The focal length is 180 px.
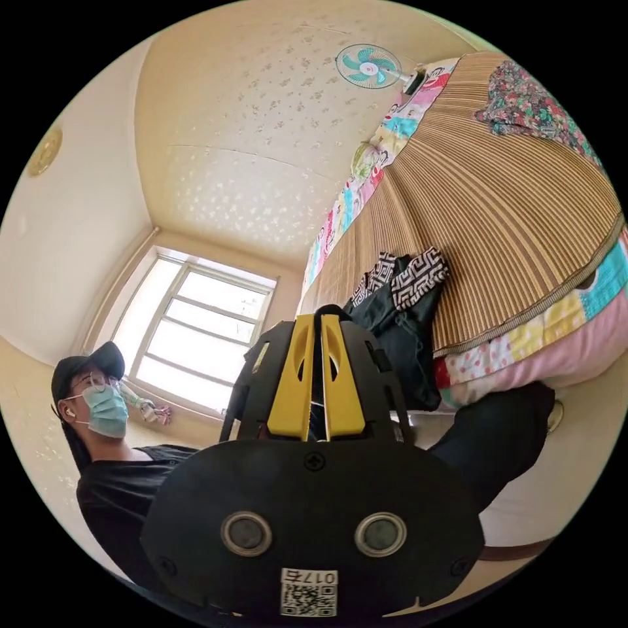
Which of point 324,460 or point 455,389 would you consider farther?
point 455,389

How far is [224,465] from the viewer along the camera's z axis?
41mm

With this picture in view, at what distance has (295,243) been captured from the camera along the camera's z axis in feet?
6.554

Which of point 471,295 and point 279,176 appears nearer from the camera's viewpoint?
point 471,295

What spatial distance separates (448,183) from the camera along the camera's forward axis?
280 mm

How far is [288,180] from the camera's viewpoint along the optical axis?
1.346 metres

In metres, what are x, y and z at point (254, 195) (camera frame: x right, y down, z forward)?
(-0.596, -1.246, 1.517)

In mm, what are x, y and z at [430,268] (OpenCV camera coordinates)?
(207, -94, 283)

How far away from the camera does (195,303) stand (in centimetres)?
207.8

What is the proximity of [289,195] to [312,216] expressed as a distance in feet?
0.991

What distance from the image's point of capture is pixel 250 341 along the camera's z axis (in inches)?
84.08

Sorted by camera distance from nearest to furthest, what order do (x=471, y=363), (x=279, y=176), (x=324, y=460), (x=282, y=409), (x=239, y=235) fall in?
1. (x=324, y=460)
2. (x=282, y=409)
3. (x=471, y=363)
4. (x=279, y=176)
5. (x=239, y=235)

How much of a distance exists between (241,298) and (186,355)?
1002mm

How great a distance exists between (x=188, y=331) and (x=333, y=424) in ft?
8.136

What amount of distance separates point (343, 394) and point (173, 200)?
2.720 meters

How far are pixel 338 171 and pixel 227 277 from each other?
1.849 metres

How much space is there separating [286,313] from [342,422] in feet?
6.801

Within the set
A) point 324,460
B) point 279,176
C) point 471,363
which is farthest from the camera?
point 279,176

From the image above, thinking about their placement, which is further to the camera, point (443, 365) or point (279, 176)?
point (279, 176)

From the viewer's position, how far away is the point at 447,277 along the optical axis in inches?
10.52

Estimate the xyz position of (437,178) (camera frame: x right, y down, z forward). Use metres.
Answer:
(0.308, -0.356, 0.314)

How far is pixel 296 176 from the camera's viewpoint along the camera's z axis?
1.304 metres

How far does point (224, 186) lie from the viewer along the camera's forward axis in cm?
143.7
